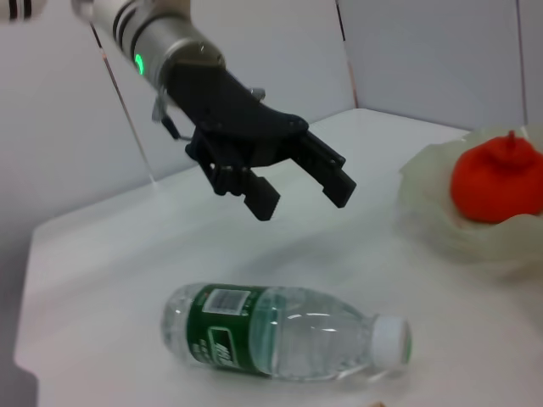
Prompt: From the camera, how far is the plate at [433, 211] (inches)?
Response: 17.7

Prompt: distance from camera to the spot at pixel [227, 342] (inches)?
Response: 13.8

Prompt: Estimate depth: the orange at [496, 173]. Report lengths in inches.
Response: 18.1

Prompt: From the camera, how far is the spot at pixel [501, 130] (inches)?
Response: 21.2

